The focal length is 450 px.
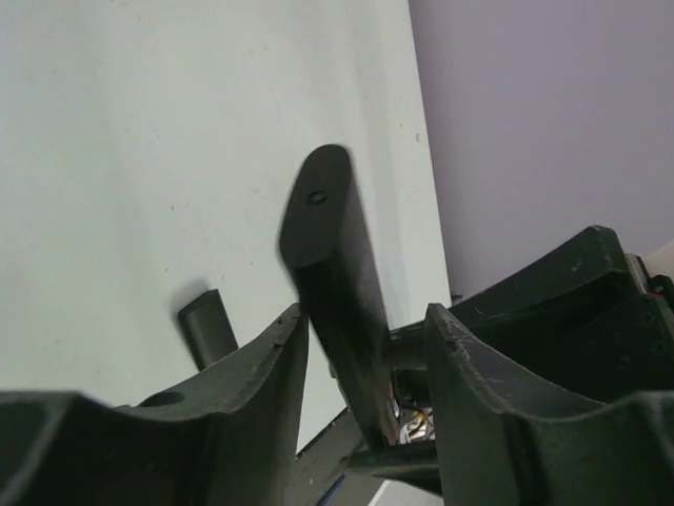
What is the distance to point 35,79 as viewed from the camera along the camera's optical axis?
259mm

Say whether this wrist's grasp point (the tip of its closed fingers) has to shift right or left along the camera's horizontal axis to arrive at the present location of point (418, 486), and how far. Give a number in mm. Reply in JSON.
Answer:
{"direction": "right", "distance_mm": 24}

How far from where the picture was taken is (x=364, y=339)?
14.5 cm

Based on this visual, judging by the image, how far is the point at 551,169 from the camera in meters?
0.77

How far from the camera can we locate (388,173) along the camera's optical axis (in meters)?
0.65

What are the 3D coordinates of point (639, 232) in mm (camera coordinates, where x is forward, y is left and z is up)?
(718, -508, 35)

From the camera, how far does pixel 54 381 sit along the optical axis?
9.95 inches

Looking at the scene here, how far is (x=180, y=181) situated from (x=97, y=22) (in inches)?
4.26

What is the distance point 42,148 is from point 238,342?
0.19 meters

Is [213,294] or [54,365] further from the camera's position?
[213,294]

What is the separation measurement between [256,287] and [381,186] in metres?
0.30

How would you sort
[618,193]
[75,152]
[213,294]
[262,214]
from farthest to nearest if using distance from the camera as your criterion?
[618,193] > [262,214] > [213,294] > [75,152]

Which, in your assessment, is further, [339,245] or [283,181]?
[283,181]

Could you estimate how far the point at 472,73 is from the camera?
2.663ft

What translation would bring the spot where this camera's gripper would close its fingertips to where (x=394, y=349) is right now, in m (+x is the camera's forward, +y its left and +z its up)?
(0.041, -0.014, -0.021)

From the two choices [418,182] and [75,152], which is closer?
[75,152]

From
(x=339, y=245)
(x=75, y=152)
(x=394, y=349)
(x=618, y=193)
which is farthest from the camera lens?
(x=618, y=193)

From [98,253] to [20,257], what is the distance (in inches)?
1.63

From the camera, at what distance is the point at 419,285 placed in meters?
0.72

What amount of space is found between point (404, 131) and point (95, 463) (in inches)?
28.54

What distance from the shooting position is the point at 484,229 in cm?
84.5

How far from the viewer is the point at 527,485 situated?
2.33 inches

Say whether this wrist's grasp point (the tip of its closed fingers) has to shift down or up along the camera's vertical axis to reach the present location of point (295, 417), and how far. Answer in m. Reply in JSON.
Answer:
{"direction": "down", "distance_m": 0.028}

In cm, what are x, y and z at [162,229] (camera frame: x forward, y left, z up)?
(32.0, 11.8, 1.6)

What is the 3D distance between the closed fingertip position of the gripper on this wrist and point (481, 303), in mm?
61

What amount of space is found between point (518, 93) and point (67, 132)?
727mm

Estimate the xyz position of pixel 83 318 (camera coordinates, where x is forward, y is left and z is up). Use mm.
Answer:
(269, 144, -38)
